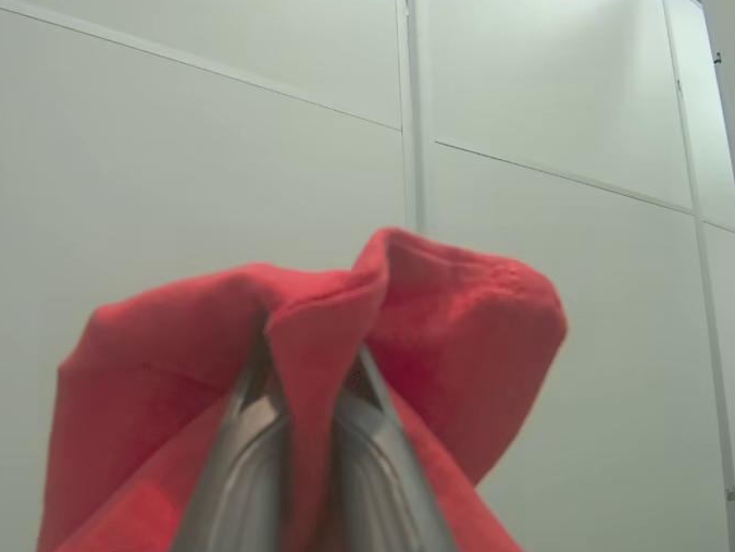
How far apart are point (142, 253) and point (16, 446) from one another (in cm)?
24.5

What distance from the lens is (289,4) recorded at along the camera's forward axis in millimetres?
761

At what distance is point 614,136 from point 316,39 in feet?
2.425

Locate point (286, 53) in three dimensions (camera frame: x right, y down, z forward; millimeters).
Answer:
(-116, -319, 762)

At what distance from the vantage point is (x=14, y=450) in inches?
19.79

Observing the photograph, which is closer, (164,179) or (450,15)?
(164,179)

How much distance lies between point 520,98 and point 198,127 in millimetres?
641

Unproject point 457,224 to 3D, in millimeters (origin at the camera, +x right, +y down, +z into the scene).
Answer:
(147, -84, 904)

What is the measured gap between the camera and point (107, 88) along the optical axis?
60.7 centimetres

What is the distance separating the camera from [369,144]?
82.5cm

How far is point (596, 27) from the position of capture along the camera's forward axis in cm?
121.1

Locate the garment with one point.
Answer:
(469, 332)

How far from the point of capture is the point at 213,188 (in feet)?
2.188

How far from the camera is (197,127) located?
66.7 cm

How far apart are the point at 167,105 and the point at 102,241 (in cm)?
19.4

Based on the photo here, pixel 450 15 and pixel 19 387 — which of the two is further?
pixel 450 15

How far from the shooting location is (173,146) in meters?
0.644
